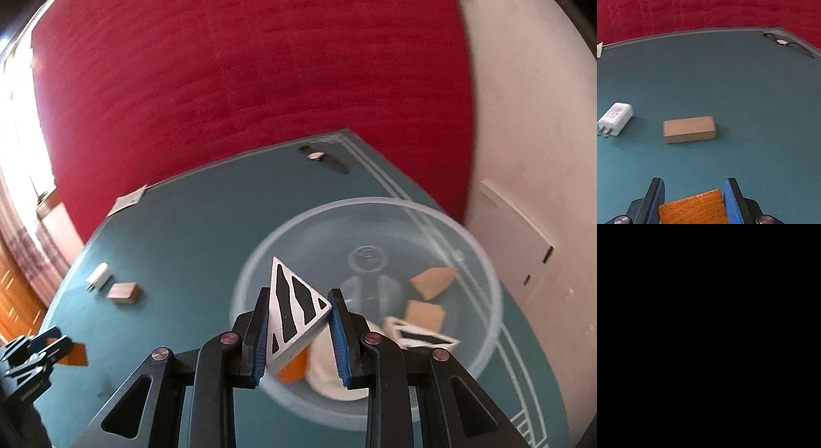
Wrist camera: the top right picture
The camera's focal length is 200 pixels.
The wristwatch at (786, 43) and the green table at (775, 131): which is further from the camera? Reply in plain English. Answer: Of the wristwatch at (786, 43) and the green table at (775, 131), the one with the larger depth is the wristwatch.
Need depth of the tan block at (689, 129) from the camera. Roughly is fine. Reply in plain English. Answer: From the lens, the tan block at (689, 129) is about 0.23 meters away.
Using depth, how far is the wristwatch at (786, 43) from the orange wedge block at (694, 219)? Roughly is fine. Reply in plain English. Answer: As the crow flies, the wristwatch at (786, 43) to the orange wedge block at (694, 219) is 0.53 meters.
